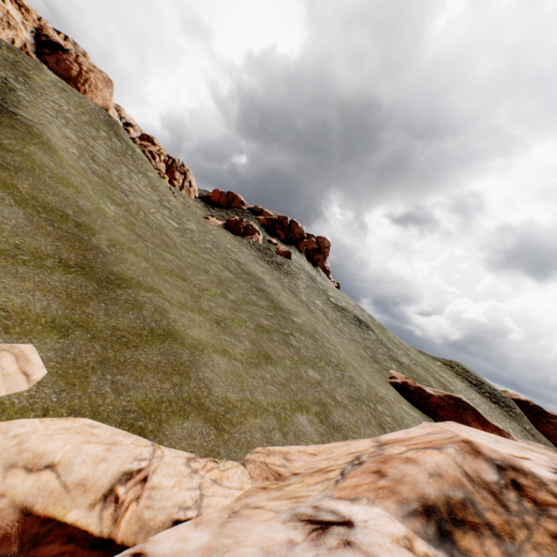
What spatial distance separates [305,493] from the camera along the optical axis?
5957mm

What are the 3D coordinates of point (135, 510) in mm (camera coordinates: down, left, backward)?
(4275, 2639, -5133)

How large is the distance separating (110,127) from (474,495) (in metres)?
43.0

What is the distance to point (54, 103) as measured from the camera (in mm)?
25438

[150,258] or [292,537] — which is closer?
[292,537]

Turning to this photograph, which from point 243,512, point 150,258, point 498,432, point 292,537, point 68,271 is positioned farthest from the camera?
point 498,432

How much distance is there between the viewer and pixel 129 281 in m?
12.2

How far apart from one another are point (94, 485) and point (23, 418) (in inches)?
88.8

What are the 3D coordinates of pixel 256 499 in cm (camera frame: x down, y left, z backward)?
(489, 49, -614)

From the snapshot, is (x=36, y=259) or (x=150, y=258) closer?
(x=36, y=259)

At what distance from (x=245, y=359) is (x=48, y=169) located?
1375 cm

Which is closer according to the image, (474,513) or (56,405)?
(474,513)

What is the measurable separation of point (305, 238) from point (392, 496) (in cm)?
5237

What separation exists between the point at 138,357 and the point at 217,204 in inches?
1951

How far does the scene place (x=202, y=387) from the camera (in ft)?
31.6

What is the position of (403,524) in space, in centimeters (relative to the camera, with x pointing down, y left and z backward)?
(382, -194, -433)

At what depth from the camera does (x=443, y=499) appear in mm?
4676

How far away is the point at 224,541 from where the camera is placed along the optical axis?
447cm

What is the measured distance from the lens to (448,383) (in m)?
44.2

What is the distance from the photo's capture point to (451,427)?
838cm

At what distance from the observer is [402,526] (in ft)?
13.9

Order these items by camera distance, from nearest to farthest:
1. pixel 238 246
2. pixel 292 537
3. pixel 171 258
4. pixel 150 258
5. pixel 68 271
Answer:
pixel 292 537 < pixel 68 271 < pixel 150 258 < pixel 171 258 < pixel 238 246

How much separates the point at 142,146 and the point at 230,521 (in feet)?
150
